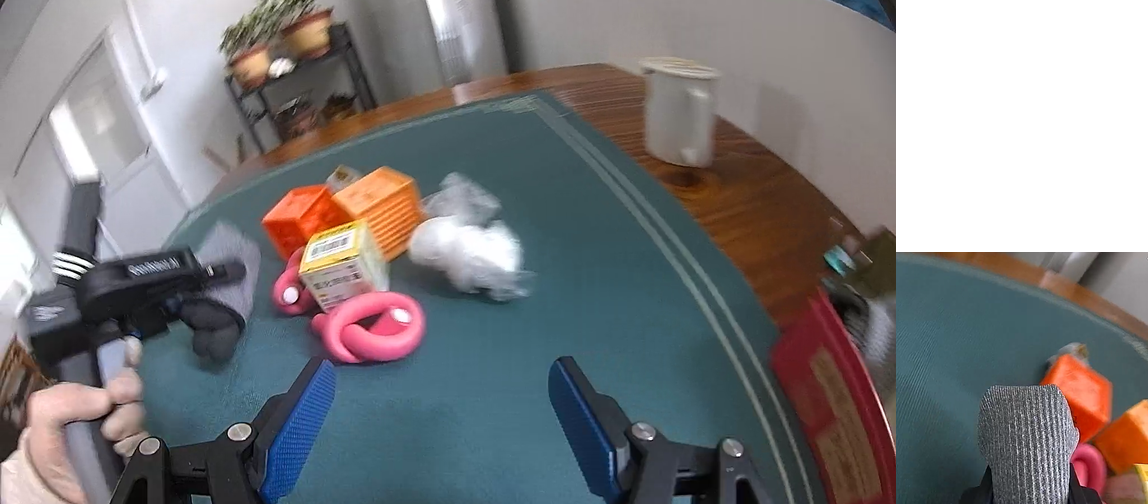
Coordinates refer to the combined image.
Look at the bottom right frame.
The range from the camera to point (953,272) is 35.0 cm.
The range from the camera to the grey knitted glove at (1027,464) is 8.7 cm.
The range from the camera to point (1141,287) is 89.8 cm.
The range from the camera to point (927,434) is 15.2 cm.
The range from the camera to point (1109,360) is 35.2 cm.
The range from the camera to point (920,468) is 13.3 cm.
